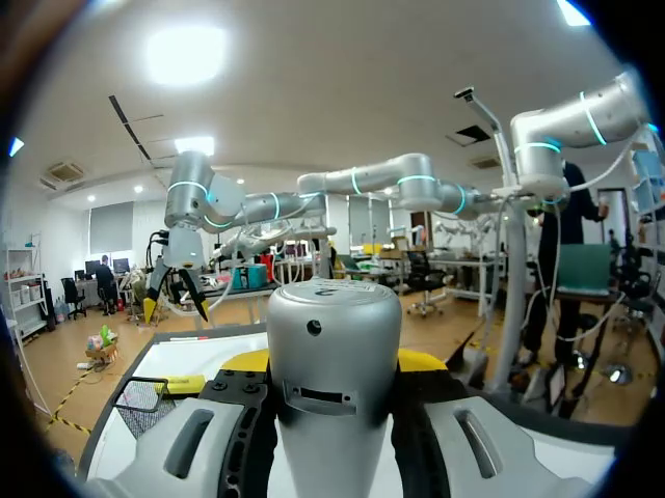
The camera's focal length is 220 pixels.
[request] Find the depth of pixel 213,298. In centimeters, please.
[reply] about 130.6 cm
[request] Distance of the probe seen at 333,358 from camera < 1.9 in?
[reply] no
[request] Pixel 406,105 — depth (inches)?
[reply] about 79.7 in
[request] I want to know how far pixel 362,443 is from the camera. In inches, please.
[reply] about 2.6 in
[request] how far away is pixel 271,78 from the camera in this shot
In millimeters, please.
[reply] about 1499 mm
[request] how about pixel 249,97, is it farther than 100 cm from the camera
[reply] yes
